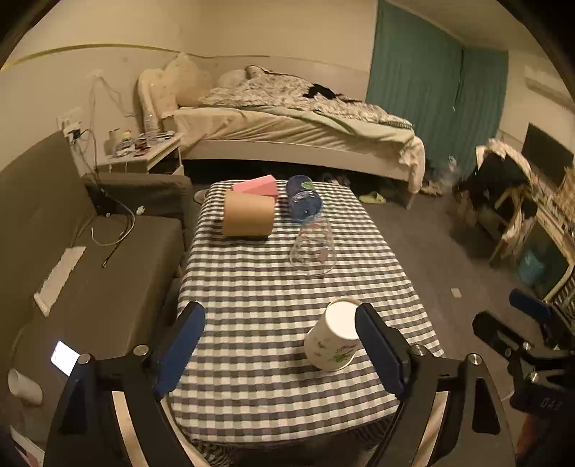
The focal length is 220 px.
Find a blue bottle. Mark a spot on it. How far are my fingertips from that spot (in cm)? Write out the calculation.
Where the fingertips would meet: pixel (278, 303), depth ≈ 13.1 cm
Blue bottle: pixel (304, 201), depth ≈ 44.2 cm
Ahead = object depth - fingertip depth = 44.2 - 13.1 = 31.1 cm
Right of the fingertips ≈ 5.1 cm
Down from the fingertips ≈ -12.5 cm
Distance = √(ahead² + right² + down²) = √(31.1² + 5.1² + (-12.5)²) = 33.9 cm
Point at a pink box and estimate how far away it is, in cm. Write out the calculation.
Location: (257, 187)
Edges: (238, 182), (276, 186)
Apparent span = √((276 - 238)² + (186 - 182)²) = 38 px
True span ≈ 8.6 cm
Depth = focal length × true span / apparent span = 220 × 8.6 / 38 = 49.8 cm
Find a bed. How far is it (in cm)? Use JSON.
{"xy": [288, 133], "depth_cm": 131.8}
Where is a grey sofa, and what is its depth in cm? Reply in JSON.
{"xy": [90, 273], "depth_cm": 52.9}
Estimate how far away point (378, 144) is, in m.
1.327
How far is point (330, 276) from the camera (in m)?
0.366
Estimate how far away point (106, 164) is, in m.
0.834
